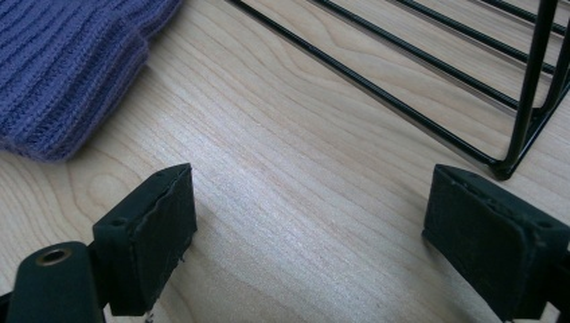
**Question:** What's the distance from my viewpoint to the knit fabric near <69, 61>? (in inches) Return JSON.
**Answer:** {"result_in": 4.1}

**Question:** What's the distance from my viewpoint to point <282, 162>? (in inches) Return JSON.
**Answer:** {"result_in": 4.4}

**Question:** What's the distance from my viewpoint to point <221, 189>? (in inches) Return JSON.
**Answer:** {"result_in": 4.2}

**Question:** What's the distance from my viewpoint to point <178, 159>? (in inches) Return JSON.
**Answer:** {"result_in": 4.5}

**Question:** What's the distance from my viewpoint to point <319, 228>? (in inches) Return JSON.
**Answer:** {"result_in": 3.9}

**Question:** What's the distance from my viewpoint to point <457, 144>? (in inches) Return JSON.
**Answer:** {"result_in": 4.5}

